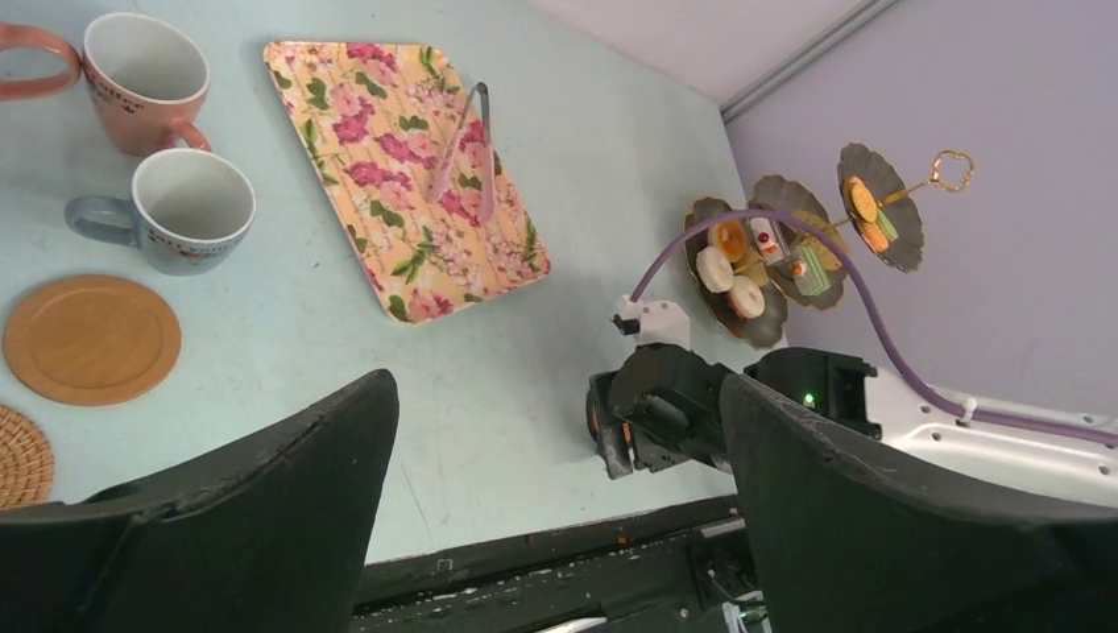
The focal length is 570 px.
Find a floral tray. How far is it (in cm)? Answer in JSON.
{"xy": [375, 95], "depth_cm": 58.3}
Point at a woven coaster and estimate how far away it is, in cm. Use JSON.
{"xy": [25, 447], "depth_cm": 33.2}
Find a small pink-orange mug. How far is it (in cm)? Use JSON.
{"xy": [145, 65], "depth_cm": 39.5}
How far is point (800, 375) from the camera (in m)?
0.381
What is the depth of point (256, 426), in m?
0.417
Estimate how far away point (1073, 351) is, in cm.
70.5
